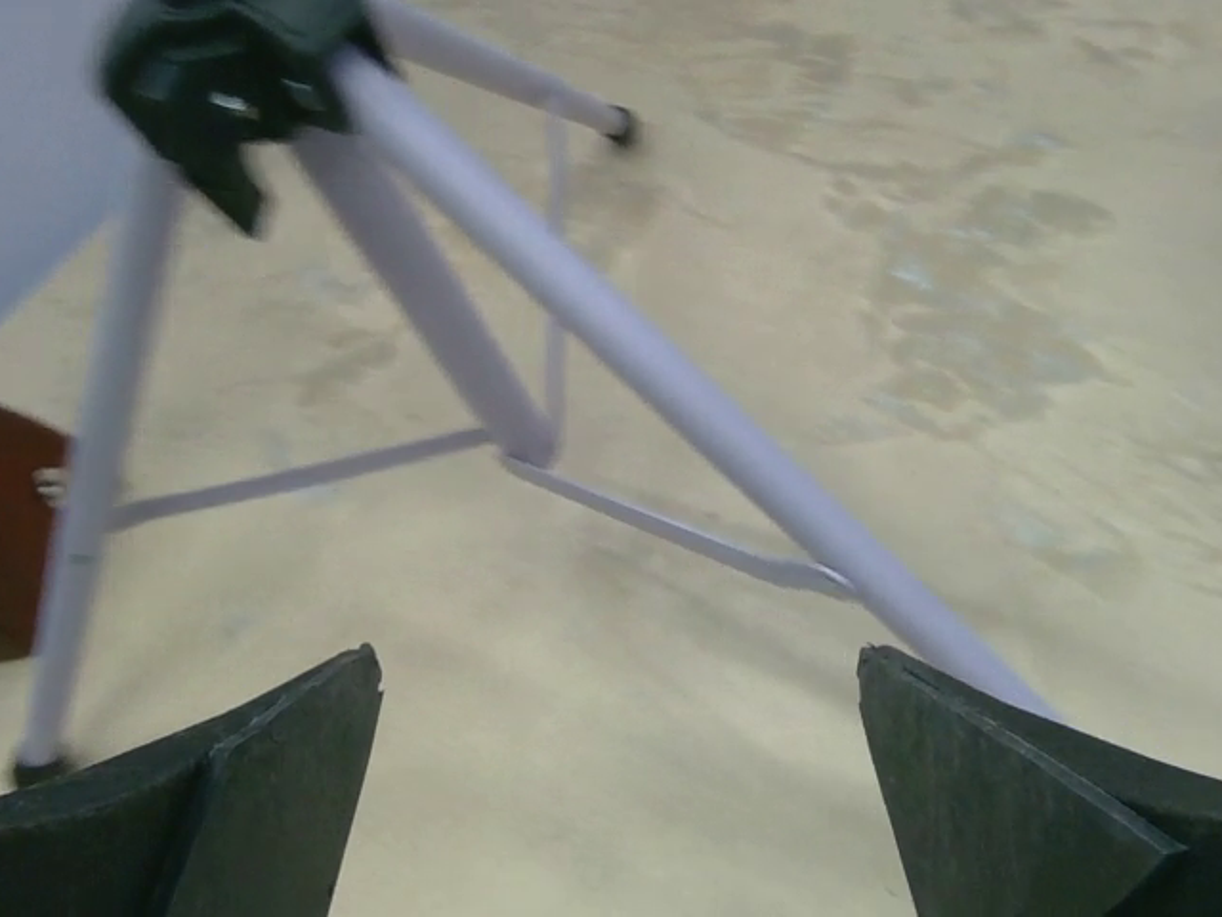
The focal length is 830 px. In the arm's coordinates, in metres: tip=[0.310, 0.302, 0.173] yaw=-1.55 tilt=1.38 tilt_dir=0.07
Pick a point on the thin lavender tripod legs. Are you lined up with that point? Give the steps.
Thin lavender tripod legs: pixel (648, 363)
Going straight down, the gripper lands at: (752, 853)
Offset right in the image: about 0.009 m (measured parallel to the ground, though from here the point appears left of the landing spot)
Offset up in the image: about 0.063 m
Image right, in the arm's axes = (cos(yaw), sin(yaw)) = (cos(-1.55), sin(-1.55)) = (0.021, -1.000)
Image up, in the arm's axes = (-sin(yaw), cos(yaw)) = (1.000, 0.021)
Move = offset right * image right + offset up * image up = 0.009 * (0.021, -1.000) + 0.063 * (1.000, 0.021) = (0.063, -0.008) m
Goal = tip + move = (0.310, 0.302) + (0.063, -0.008) = (0.373, 0.294) m
Distance to move = sqrt(0.063^2 + (-0.008)^2) = 0.064 m
Lined up (within 0.02 m)? 0.064 >= 0.02, so no
